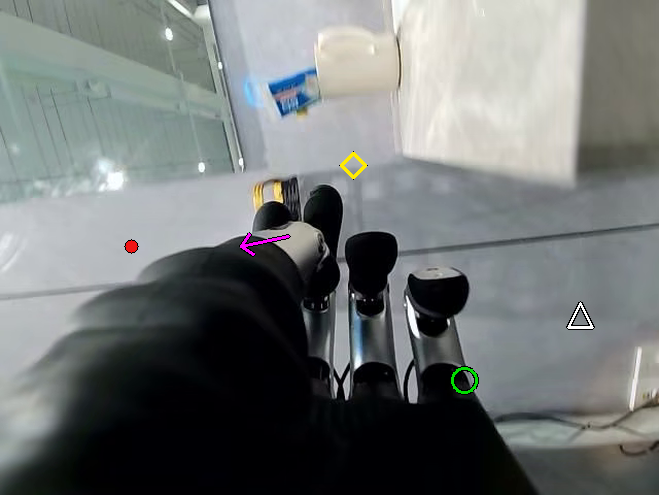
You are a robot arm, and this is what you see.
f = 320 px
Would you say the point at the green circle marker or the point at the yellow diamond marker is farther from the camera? I'd go with the point at the yellow diamond marker.
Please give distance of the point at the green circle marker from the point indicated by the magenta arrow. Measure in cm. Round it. Roughly 10 centimetres.
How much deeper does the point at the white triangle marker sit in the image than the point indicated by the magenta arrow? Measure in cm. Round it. 57 centimetres, approximately.
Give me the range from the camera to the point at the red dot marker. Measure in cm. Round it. About 72 centimetres.
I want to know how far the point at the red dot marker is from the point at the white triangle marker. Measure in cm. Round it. They're about 96 centimetres apart.
